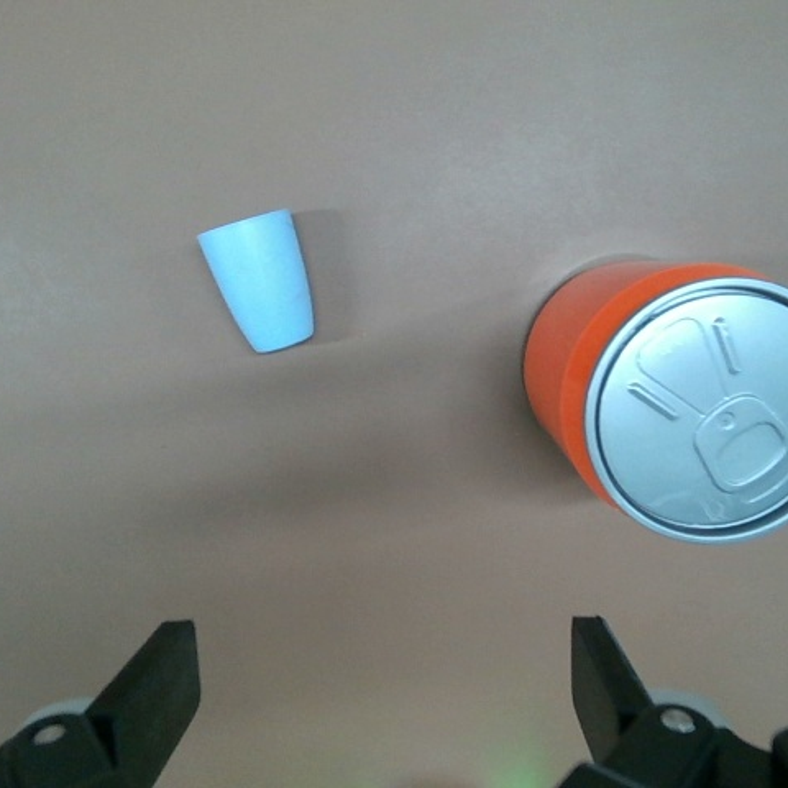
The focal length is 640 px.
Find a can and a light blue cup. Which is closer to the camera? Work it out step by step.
Can: pixel (695, 389), depth ≈ 37.8 cm
Light blue cup: pixel (253, 255), depth ≈ 50.1 cm
Comparison: 37.8 < 50.1
Closer to the camera: can
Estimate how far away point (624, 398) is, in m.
0.38
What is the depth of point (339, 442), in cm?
60.5
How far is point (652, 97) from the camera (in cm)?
53.5
